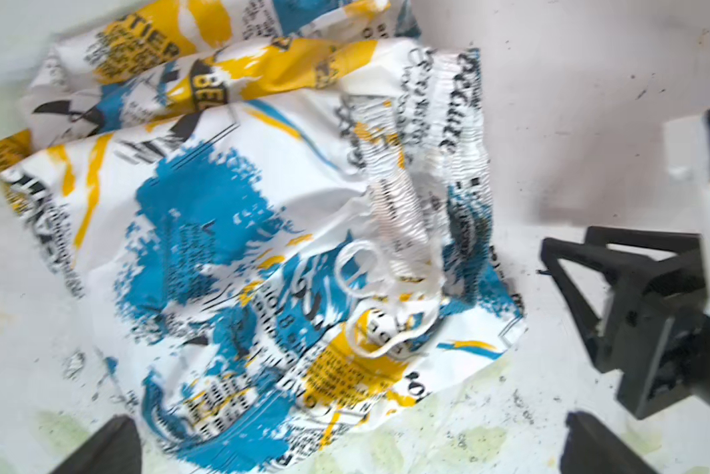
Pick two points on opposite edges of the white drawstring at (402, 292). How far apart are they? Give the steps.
Actual size ≈ 4.5 cm
Edges: (356, 300), (438, 286)
Size in the image = √((438 - 356)² + (300 - 286)²) = 83 px
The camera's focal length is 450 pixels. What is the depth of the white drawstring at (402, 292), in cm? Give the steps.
Distance from the camera = focal length × actual size / size in the image = 450 × 4.5 / 83 = 24.4 cm
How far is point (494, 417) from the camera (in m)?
0.345
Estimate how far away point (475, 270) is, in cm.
27.5
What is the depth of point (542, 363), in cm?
34.6
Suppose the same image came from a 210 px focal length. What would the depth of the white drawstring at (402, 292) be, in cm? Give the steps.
Distance from the camera = focal length × actual size / size in the image = 210 × 4.5 / 83 = 11.4 cm
